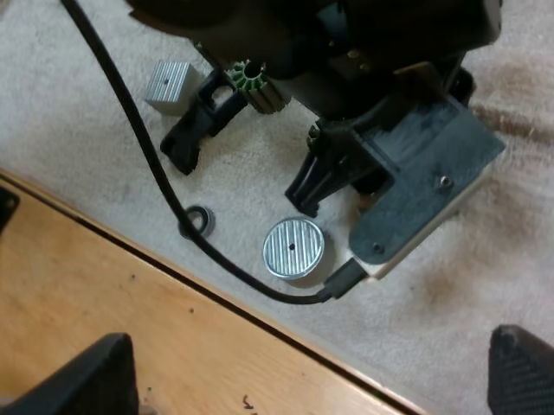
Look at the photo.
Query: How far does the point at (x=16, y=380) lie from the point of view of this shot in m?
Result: 0.476 metres
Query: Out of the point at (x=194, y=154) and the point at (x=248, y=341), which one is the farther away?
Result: the point at (x=194, y=154)
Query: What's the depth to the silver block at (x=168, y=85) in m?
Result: 0.482 metres
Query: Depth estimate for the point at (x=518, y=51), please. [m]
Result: 0.397 metres
